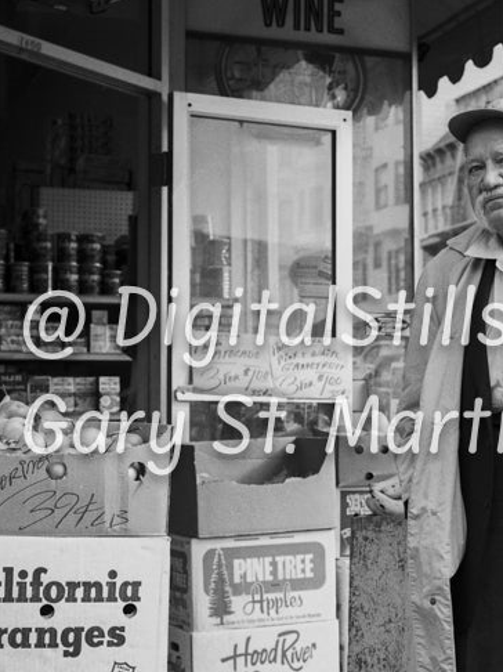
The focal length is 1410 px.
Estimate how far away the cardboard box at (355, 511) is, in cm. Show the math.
Edge pixels: (348, 488), (348, 556)
Real size ~ 33.5 cm
Apparent size = 556 - 488 = 68 px
Distance = focal length * real size / apparent size = 1410 * 33.5 / 68 = 694.6 cm
